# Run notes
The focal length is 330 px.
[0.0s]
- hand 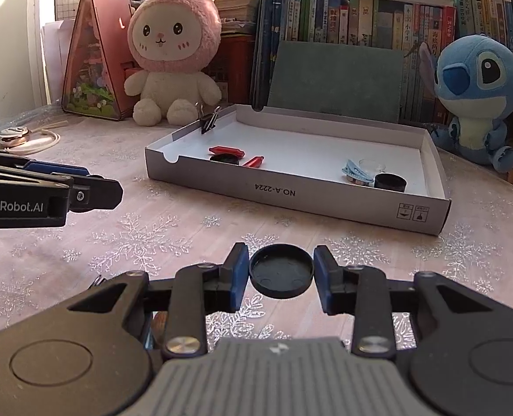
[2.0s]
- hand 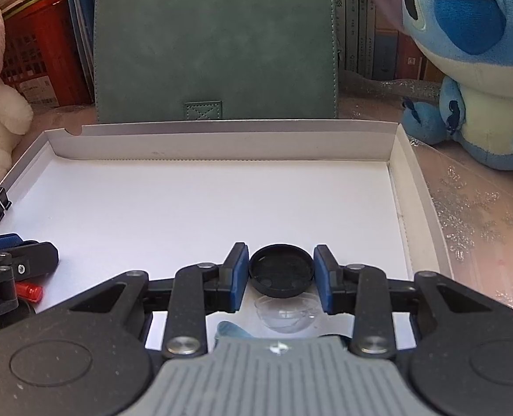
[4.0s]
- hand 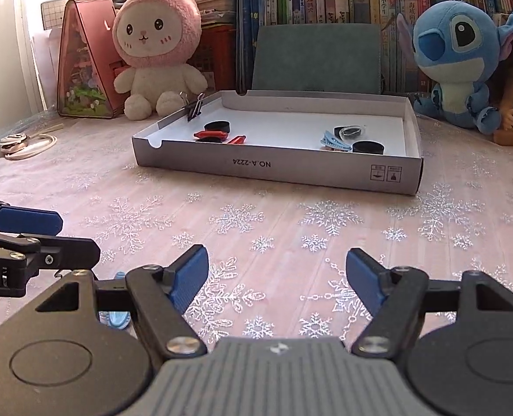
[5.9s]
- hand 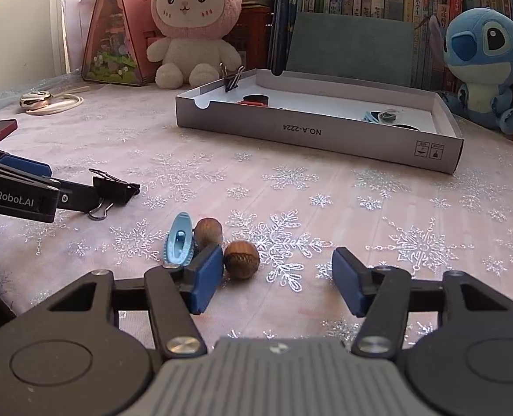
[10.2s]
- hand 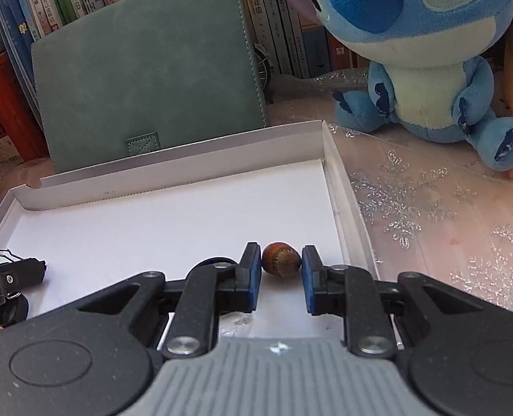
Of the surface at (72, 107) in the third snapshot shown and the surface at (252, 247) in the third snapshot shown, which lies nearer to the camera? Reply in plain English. The surface at (252, 247) in the third snapshot shown, by the look of it.
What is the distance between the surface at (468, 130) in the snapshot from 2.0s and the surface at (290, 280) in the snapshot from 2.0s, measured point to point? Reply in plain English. Approximately 17.0 cm.
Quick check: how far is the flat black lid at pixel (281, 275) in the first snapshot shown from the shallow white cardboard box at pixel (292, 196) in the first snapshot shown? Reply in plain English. roughly 14.7 cm
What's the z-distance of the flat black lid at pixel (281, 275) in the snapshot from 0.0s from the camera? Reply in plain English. Looks like 14.4 cm.
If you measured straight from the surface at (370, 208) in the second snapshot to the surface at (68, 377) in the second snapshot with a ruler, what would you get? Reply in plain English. Approximately 18.3 cm.
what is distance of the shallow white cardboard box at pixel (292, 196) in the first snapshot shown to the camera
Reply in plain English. Close to 28.4 cm.
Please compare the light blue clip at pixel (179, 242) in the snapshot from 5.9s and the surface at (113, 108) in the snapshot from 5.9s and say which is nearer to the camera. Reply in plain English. Going with the light blue clip at pixel (179, 242) in the snapshot from 5.9s.
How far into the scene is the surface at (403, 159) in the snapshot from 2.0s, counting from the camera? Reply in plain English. Approximately 18.9 cm.
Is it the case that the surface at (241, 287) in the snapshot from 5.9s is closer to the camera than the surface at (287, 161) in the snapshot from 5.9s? Yes.
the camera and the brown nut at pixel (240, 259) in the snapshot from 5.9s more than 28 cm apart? No.
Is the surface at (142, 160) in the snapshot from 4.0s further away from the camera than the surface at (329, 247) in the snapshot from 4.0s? Yes.
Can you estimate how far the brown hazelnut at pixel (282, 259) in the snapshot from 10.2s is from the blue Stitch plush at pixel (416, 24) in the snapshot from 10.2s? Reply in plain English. Estimated: 14.0 cm.
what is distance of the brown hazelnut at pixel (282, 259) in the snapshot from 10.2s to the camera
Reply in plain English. Roughly 15.6 cm from the viewpoint.
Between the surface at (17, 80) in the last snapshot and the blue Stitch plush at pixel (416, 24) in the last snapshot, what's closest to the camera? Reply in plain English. The blue Stitch plush at pixel (416, 24) in the last snapshot.
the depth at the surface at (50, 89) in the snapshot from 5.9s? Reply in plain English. 53.1 cm, roughly.
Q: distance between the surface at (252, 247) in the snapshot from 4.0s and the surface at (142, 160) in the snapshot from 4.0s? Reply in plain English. My estimate is 19.3 cm.
